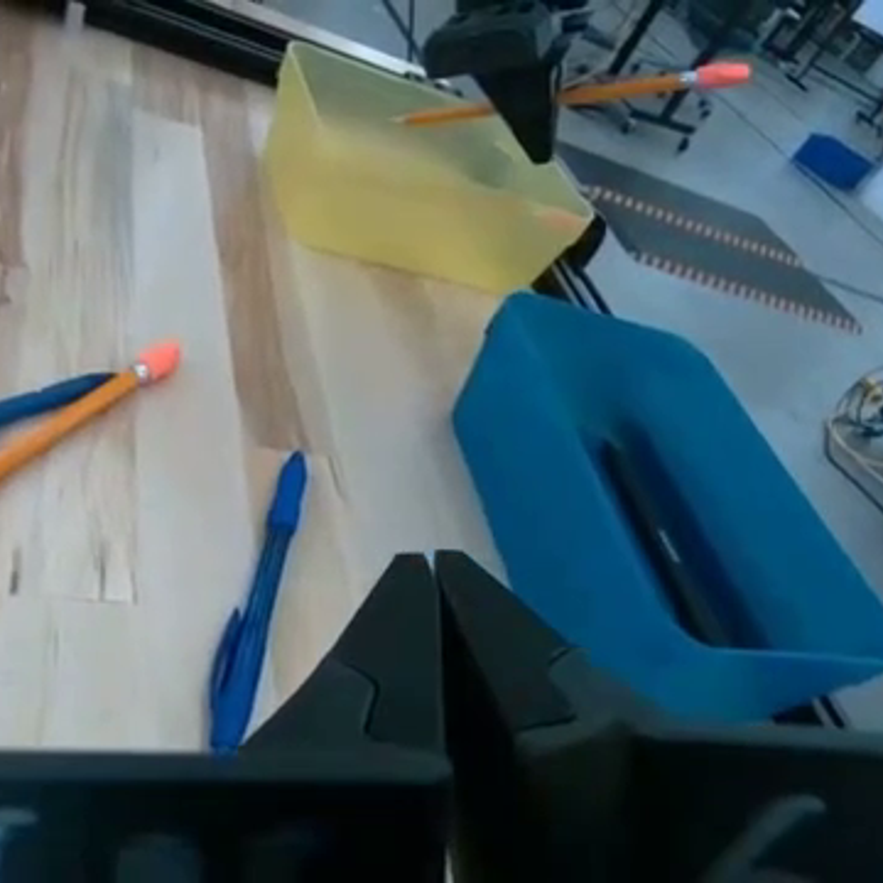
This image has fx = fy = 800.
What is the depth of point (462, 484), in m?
0.362
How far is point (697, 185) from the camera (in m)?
4.192
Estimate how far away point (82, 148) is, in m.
0.425
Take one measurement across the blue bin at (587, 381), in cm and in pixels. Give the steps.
Physical size ≈ 19.1 cm
Edge pixels: (498, 315), (777, 710)
Size in pixels = √((777 − 498)² + (710 − 315)²) = 484 px
